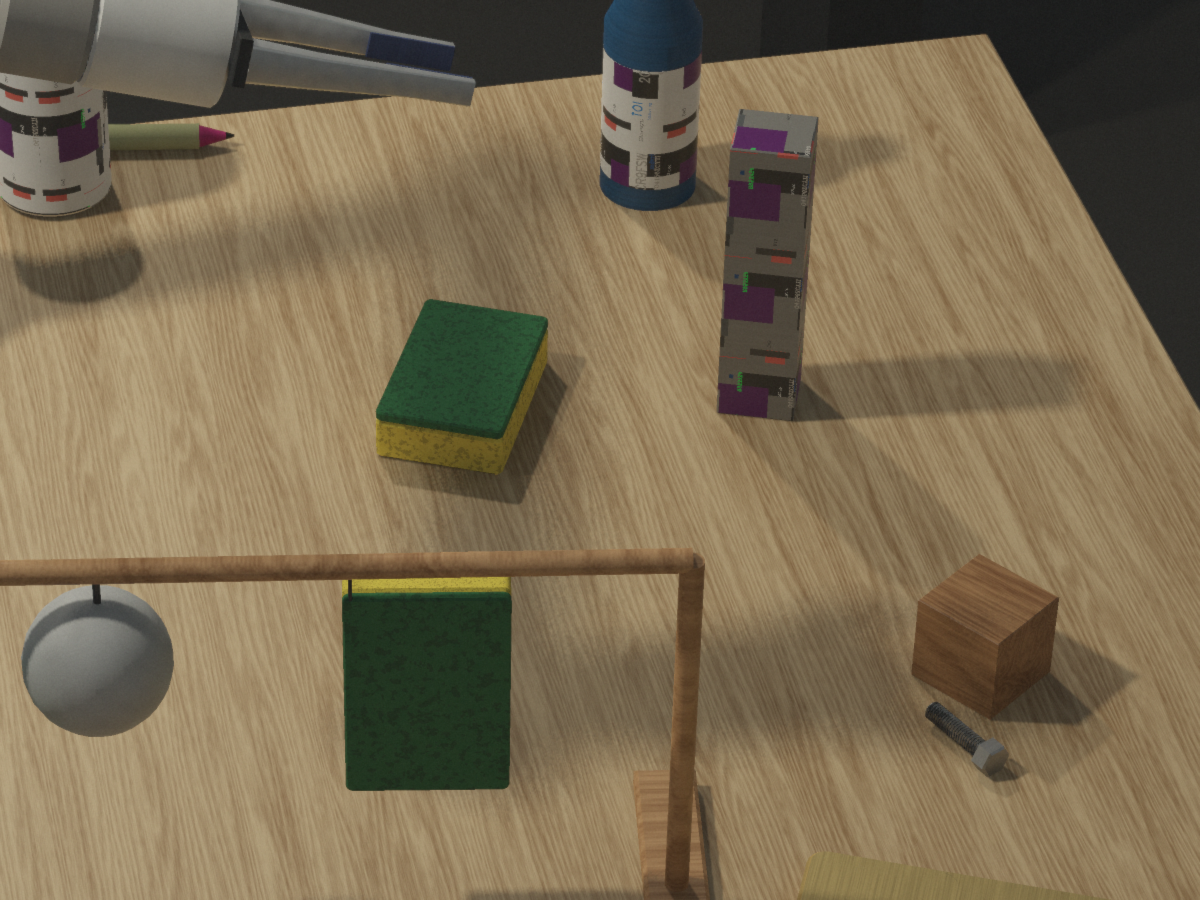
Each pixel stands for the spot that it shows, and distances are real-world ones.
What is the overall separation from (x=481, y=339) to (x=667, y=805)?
0.359 m

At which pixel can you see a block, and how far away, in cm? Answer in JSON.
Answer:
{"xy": [984, 636], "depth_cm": 195.5}

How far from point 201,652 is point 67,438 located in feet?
0.630

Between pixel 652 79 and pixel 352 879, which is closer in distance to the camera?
pixel 352 879

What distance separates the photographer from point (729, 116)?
2.403m

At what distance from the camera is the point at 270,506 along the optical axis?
82.68 inches

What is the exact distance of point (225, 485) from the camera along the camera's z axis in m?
2.113

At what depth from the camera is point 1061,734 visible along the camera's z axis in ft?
6.477

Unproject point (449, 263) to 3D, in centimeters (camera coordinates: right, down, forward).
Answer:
(-8.6, -10.6, 227.6)

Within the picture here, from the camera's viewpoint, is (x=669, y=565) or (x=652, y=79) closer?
(x=669, y=565)

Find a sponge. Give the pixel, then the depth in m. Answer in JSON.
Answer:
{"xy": [462, 386], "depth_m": 2.135}

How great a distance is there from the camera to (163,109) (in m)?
3.900

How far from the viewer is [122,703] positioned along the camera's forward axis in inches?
68.42

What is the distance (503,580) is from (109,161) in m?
0.640

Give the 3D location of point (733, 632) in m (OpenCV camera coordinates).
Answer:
(0.068, 0.093, 2.029)

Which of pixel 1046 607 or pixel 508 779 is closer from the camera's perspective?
pixel 508 779

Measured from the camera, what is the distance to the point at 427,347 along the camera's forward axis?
216.2cm

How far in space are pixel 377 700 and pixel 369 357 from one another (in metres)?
0.450

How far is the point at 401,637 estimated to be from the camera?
1.763 m
